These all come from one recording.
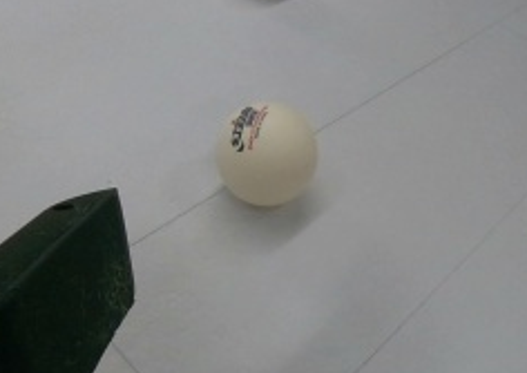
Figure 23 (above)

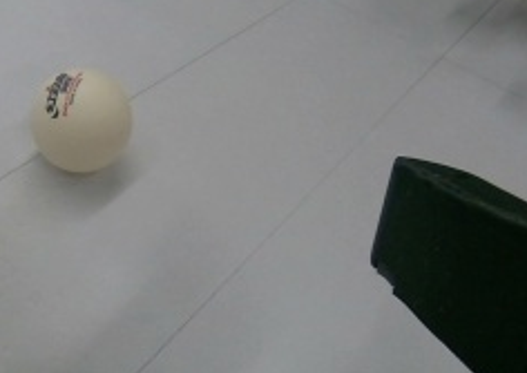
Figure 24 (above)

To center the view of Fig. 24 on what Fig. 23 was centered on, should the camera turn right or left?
Left
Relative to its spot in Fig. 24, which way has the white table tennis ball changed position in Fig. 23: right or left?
Right
